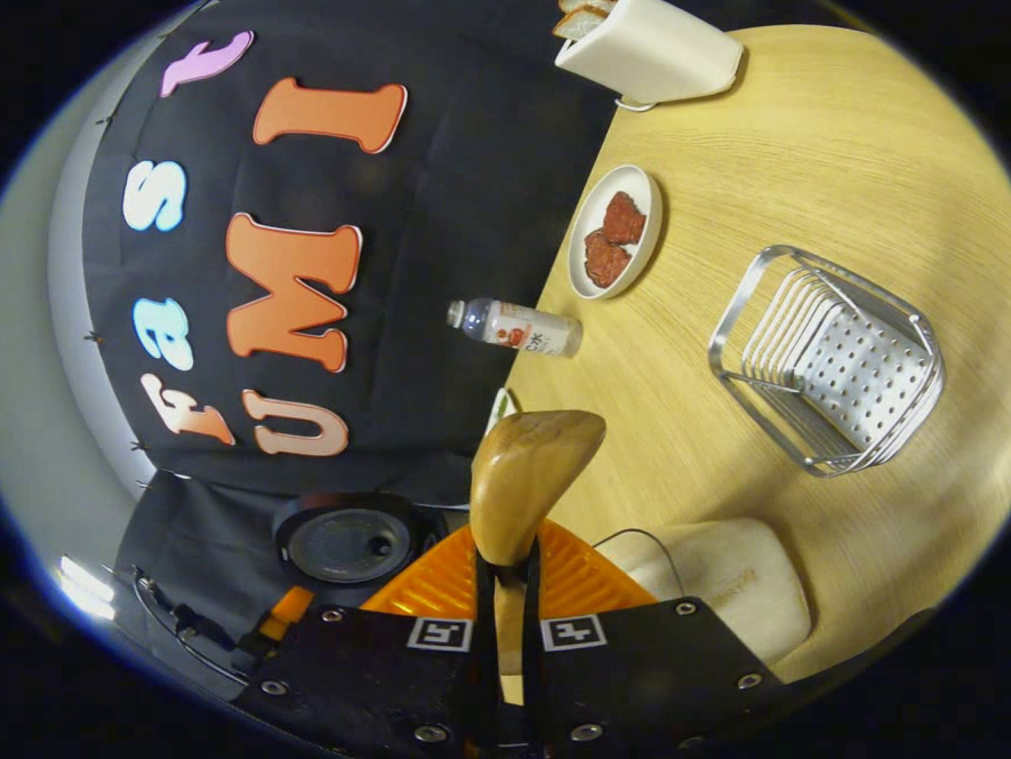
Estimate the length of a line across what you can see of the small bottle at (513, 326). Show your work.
True span: about 18.6 cm
Edge pixels: (447, 312), (579, 340)
Span in pixels = sqrt((579 - 447)^2 + (340 - 312)^2) = 135 px
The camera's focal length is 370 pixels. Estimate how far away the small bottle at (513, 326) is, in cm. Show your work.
Depth = focal length * true span / span in pixels = 370 * 18.6 / 135 = 51.0 cm
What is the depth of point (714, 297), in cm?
27.9
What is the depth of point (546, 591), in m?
0.085
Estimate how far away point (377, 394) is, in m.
0.849
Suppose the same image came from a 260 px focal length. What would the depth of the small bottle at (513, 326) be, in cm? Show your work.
Depth = focal length * true span / span in pixels = 260 * 18.6 / 135 = 35.8 cm
